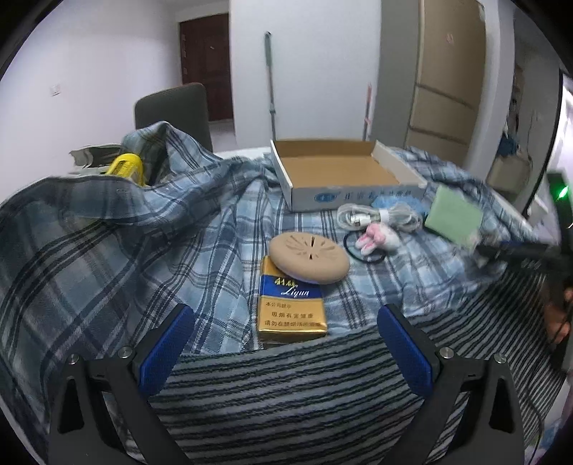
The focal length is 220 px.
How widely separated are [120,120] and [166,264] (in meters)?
2.406

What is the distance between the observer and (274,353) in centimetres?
13.6

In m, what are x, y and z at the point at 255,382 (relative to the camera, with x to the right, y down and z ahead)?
(-0.020, 0.089, 0.118)

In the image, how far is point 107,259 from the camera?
4.50 inches

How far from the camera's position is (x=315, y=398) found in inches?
4.27

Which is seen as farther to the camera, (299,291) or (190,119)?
(190,119)

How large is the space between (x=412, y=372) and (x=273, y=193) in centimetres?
31.3

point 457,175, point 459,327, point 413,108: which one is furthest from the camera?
point 413,108

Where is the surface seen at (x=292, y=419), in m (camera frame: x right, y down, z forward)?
(0.004, 0.106, 0.099)

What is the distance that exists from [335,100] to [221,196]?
4.437 feet

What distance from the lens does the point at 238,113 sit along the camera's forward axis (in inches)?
48.92

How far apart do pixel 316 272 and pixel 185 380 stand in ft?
0.443

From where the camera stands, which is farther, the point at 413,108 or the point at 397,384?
the point at 413,108

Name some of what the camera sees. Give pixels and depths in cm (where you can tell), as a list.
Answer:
- cardboard box (340,171): 39.7 cm
- striped cloth (286,393): 11.2 cm
- plaid cloth (107,250): 11.8 cm
- white cable (376,216)
- green sponge (455,214): 26.1 cm
- plush bunny (376,239): 23.7 cm

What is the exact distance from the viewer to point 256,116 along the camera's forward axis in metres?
1.273

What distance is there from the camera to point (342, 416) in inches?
3.93

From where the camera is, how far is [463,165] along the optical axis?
1.063 meters

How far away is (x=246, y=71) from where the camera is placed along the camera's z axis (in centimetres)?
104.5
